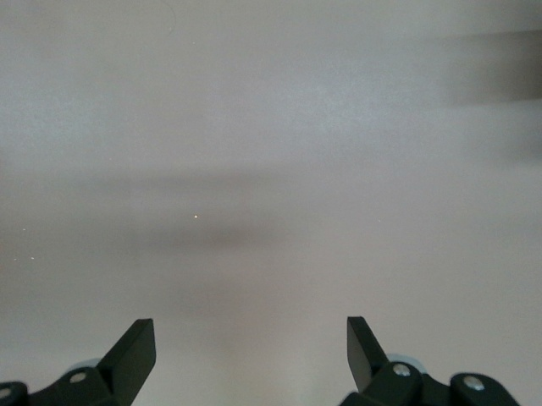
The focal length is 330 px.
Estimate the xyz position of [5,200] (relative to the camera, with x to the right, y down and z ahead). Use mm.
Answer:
(-470, -6, 570)

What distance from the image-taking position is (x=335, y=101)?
51.8cm

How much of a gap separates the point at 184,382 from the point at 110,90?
0.550 meters

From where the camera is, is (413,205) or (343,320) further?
(343,320)

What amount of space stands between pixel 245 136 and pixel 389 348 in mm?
464

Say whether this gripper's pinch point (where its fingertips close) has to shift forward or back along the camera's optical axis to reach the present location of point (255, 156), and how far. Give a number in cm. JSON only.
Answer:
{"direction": "forward", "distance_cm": 37.7}

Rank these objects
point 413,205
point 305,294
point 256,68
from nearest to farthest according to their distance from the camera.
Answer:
point 256,68 < point 413,205 < point 305,294

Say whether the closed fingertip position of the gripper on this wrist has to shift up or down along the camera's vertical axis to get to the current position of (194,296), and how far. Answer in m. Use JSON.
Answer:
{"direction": "down", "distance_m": 0.108}

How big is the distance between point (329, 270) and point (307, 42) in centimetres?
37.5

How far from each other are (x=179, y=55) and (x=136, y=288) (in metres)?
0.411

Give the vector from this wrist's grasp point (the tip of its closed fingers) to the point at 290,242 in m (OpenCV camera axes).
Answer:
(0.041, 0.006, 0.404)

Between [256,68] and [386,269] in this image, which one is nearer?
[256,68]

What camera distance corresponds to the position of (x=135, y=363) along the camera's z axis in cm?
12.9

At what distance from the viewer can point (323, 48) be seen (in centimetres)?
50.3

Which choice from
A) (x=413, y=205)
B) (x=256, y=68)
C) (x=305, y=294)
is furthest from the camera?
(x=305, y=294)

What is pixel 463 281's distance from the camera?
0.570m

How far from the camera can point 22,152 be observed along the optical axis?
21.72 inches

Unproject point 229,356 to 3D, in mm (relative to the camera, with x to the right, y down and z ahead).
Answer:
(-83, 288, 617)

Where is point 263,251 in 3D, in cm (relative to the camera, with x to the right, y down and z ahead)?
(-1.6, 8.3, 57.3)

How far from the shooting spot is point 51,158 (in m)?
0.552

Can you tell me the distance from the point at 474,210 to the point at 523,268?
14.1cm

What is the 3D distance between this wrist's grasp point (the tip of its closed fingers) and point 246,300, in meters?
0.446

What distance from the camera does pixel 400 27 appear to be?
0.493m

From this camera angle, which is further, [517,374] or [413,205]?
[517,374]

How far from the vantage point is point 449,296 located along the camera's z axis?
577 mm

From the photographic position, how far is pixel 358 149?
532 millimetres

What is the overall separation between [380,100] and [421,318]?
390mm
